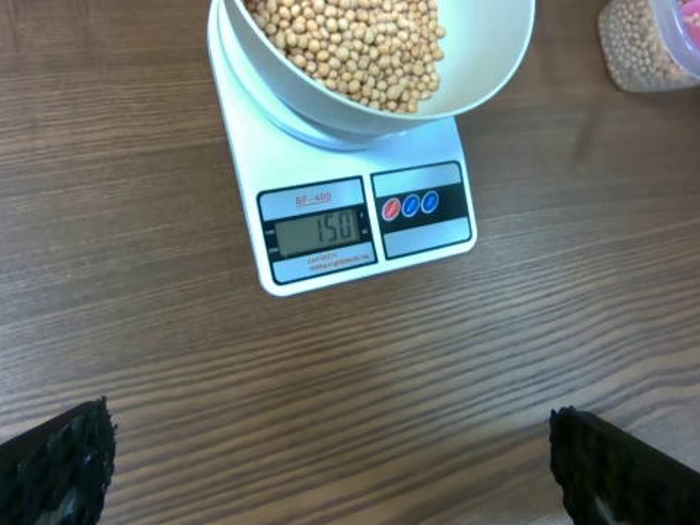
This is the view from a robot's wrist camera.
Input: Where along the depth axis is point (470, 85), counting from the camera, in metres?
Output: The depth is 0.260 metres.
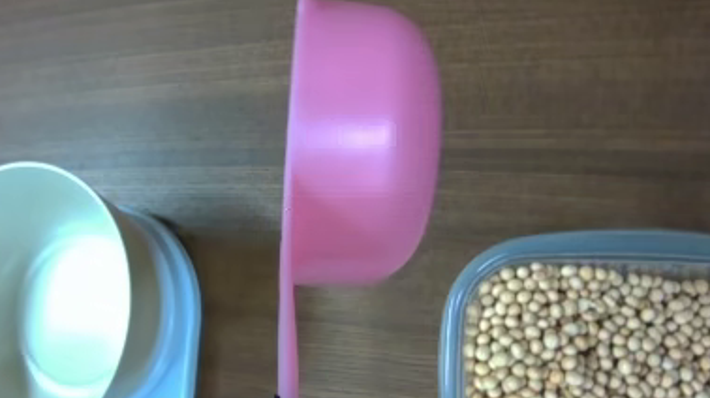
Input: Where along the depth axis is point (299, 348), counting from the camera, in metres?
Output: The depth is 0.378 metres.
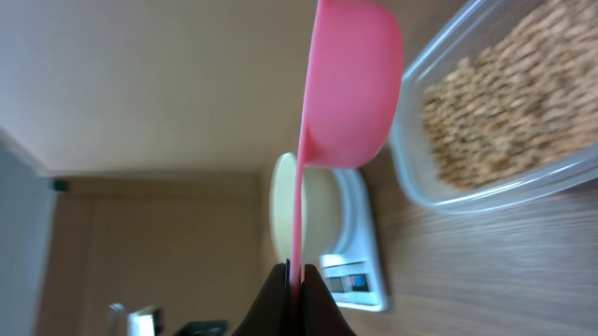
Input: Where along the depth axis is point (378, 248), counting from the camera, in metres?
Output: The depth is 0.398 metres.
